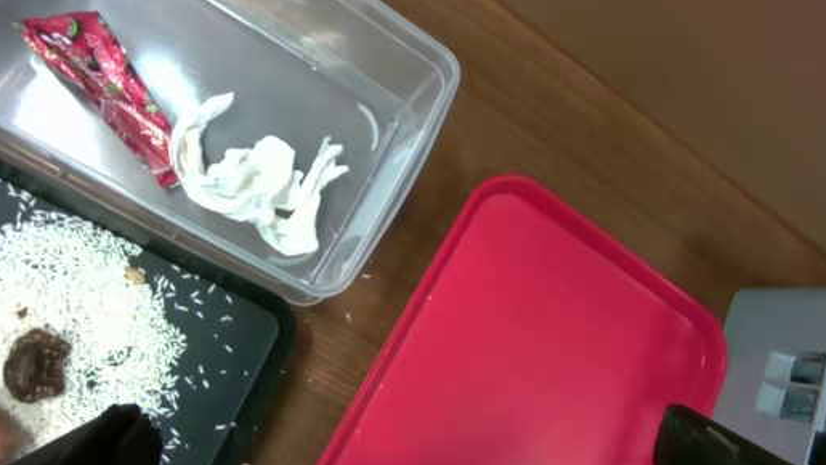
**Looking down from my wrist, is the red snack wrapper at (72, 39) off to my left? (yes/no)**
yes

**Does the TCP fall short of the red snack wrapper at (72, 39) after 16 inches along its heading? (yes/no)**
no

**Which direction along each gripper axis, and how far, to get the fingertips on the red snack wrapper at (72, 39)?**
left: 8.9 inches, up: 1.8 inches and forward: 12.0 inches

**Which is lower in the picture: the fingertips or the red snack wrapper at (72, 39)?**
the fingertips

